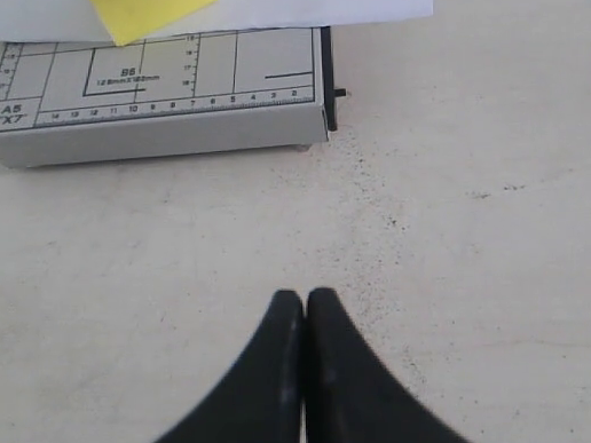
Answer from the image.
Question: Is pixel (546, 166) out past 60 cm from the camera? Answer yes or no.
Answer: no

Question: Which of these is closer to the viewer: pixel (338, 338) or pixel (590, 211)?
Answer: That's pixel (338, 338).

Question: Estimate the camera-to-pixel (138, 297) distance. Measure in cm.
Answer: Close to 27.5 cm.

